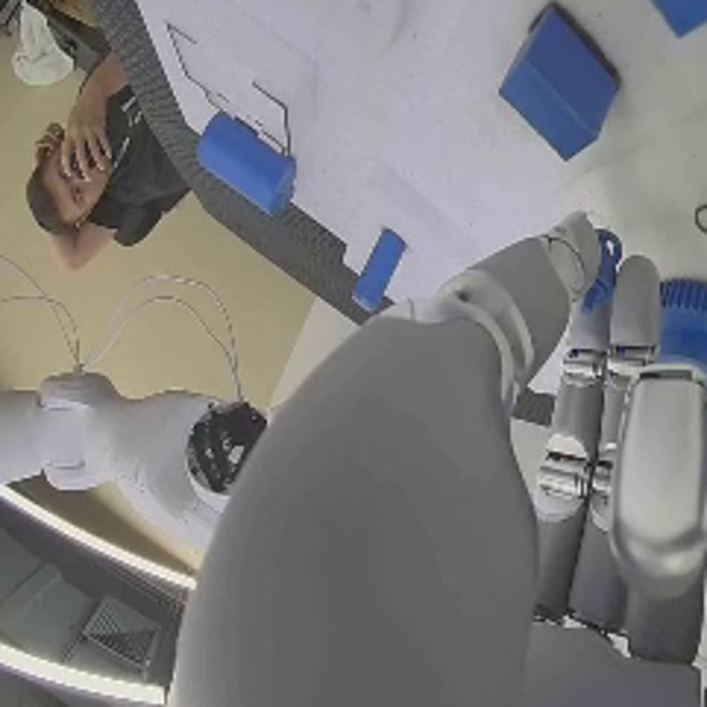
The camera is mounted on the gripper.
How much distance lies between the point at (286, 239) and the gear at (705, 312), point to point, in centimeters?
45.4 cm
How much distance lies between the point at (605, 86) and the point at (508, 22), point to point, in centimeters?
2.7 cm
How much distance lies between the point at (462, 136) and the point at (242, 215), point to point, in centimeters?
47.8 cm
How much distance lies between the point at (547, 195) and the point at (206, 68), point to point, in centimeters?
15.9 cm
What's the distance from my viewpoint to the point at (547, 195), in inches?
4.9 in
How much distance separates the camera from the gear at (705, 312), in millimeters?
95 mm
